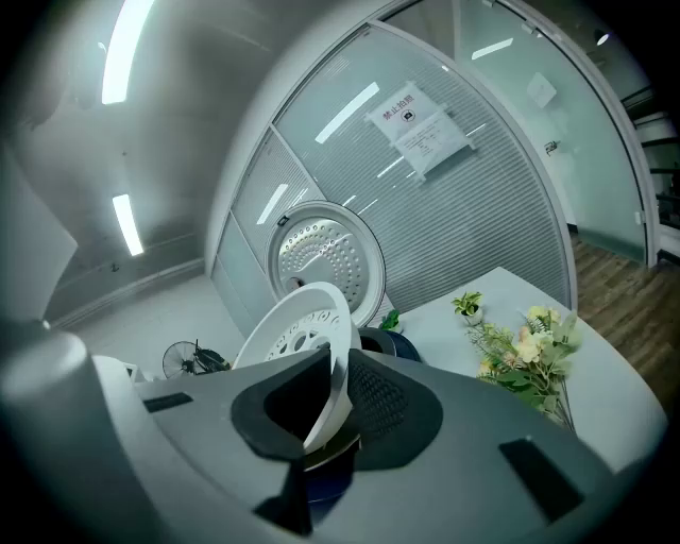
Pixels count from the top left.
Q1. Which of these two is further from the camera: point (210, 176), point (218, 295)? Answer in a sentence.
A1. My answer is point (218, 295).

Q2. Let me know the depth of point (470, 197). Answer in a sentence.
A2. It's 24.3 inches away.

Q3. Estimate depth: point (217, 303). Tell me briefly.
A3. Depth: 114.9 inches.

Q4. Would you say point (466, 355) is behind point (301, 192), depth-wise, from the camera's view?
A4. no

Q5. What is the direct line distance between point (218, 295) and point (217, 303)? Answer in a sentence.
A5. They're about 6.5 inches apart.

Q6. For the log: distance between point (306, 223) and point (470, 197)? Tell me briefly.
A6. 32.4 inches

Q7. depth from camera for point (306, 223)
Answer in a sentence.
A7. I'd say 11.8 inches.

